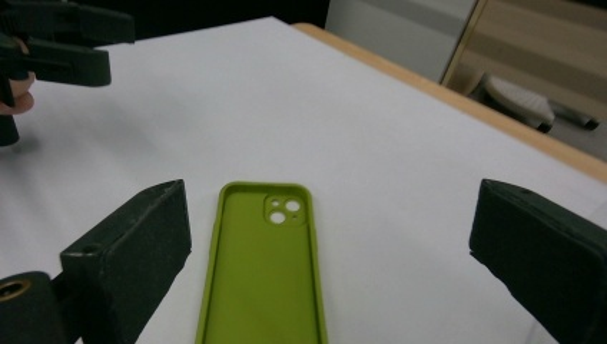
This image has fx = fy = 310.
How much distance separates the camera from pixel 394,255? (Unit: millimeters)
242 millimeters
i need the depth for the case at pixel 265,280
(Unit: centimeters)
21.4 centimeters
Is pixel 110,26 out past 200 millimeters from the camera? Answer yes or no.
yes
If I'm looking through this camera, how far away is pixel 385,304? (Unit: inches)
8.4 inches
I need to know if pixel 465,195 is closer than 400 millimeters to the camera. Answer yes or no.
yes
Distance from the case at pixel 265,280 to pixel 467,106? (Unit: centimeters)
42.5 centimeters
